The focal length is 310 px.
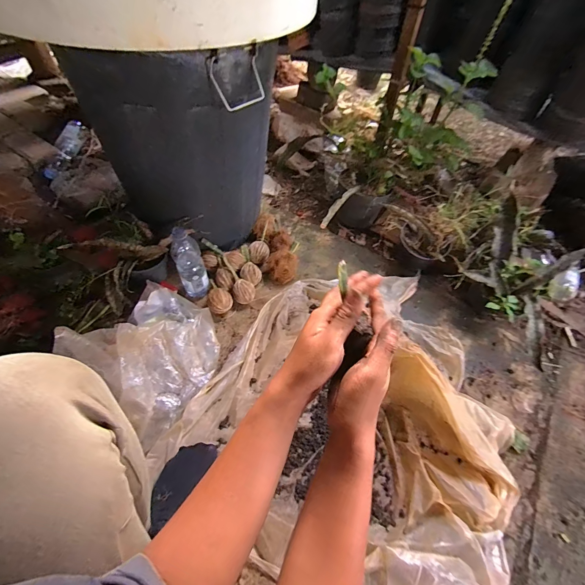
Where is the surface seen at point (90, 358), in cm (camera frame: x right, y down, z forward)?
(-37.1, 12.2, 56.9)

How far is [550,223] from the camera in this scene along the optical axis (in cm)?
126.3

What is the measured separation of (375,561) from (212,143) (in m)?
0.866

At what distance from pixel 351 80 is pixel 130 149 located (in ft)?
5.486

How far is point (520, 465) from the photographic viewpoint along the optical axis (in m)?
0.684

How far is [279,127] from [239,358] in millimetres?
966

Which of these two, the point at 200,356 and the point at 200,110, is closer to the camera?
the point at 200,110

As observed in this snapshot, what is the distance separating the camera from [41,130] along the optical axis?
135.2cm

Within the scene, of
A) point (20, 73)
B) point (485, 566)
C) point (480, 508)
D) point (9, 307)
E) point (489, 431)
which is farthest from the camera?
point (20, 73)

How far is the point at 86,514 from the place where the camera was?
255mm

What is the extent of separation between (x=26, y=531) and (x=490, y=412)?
0.773 metres

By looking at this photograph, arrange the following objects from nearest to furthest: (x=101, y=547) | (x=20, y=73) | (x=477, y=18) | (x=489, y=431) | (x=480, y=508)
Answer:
(x=101, y=547)
(x=480, y=508)
(x=489, y=431)
(x=477, y=18)
(x=20, y=73)

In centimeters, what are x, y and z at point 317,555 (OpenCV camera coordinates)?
(2.3, 24.8, 29.1)

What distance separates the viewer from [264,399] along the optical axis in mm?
319

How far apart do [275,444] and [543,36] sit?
123.5 cm

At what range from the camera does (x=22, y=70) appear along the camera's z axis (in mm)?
1448

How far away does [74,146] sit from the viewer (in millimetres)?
1127

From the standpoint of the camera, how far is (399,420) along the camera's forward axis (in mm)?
702

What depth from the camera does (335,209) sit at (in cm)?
96.2

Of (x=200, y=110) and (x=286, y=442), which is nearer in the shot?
(x=286, y=442)

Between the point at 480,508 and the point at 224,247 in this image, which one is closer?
the point at 480,508

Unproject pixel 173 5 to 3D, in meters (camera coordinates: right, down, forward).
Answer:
(-0.165, -0.399, 0.430)

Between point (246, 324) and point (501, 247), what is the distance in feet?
2.314
